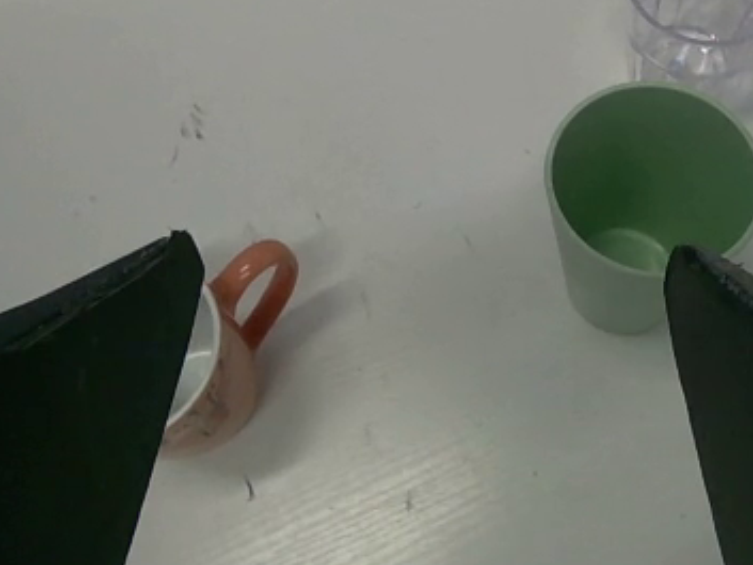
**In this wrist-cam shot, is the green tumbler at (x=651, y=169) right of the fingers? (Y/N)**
Y

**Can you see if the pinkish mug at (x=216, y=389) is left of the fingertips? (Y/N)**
Y

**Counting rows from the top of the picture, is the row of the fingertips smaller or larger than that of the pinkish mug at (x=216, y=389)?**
smaller

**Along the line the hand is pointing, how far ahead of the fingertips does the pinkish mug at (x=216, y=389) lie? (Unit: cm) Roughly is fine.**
6 cm

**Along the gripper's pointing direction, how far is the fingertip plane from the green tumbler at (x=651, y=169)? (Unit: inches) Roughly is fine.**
7 in

